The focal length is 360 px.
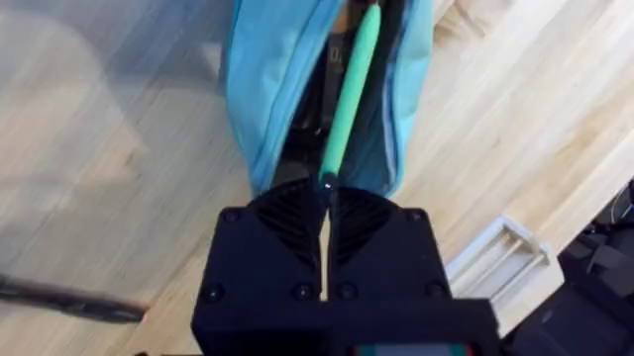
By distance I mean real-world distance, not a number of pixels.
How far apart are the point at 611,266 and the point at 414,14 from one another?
5.002ft

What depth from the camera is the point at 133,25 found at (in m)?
0.209

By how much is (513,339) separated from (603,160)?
37.37 inches

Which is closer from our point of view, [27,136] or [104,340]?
[27,136]

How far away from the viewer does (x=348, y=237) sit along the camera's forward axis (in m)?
0.153

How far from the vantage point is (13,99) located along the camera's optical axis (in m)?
0.203

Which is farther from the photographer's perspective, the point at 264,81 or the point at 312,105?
the point at 312,105

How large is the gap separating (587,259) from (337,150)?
140.8 cm

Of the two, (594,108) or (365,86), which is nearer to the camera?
(365,86)

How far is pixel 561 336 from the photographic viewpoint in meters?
1.101

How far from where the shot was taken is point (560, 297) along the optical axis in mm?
1156

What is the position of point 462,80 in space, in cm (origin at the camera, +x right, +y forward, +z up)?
(12.3, 31.6, 8.1)

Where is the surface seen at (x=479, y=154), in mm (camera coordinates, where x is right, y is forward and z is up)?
(160, 365, 18)

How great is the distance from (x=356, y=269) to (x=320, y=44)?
100 millimetres

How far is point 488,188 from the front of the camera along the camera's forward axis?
15.43 inches

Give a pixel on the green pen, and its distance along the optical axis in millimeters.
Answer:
(349, 90), 184 millimeters

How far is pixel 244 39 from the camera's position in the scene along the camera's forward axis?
0.183 m

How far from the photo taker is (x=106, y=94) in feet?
0.718
